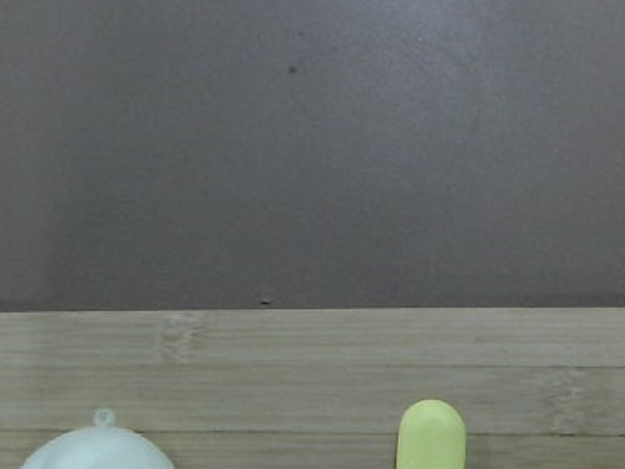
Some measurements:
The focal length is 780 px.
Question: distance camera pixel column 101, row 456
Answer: 24.5 cm

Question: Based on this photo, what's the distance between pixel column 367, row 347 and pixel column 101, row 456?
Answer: 9.5 cm

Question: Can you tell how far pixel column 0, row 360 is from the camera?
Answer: 28.0 cm

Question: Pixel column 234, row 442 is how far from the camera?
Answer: 27.0 cm

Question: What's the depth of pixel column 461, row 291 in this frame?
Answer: 29.3 cm

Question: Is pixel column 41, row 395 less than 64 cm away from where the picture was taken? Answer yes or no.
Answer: yes

